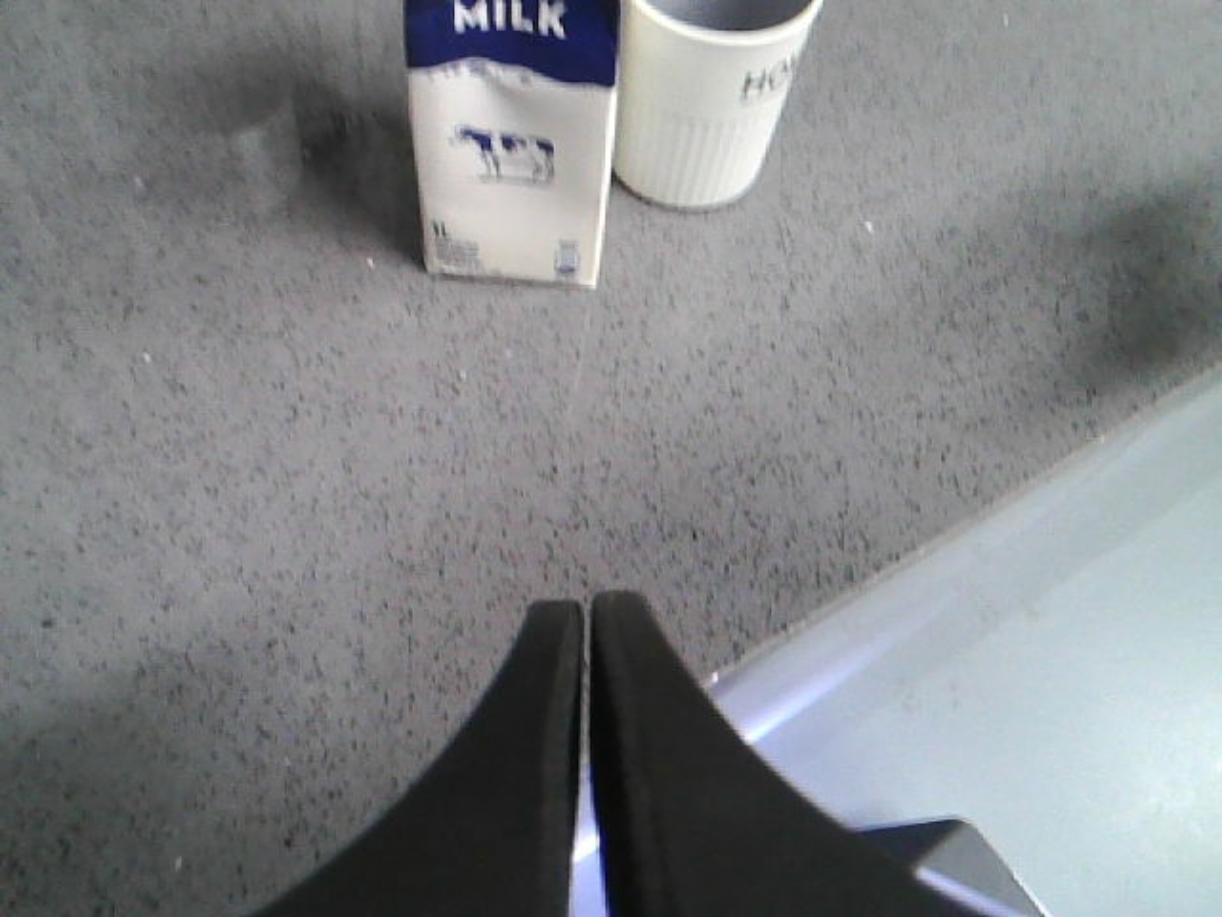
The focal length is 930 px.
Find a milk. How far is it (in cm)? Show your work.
Pixel: (510, 163)
Edges: (413, 144), (611, 144)
Size in the image = 611 - 413 = 198 px
True size ≈ 7.2 cm
Depth = focal length × true size / size in the image = 930 × 7.2 / 198 = 33.8 cm
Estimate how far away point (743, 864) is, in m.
0.064
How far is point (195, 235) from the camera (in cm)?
40.2
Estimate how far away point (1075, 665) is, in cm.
34.2
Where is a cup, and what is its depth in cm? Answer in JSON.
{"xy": [711, 98], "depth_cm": 38.1}
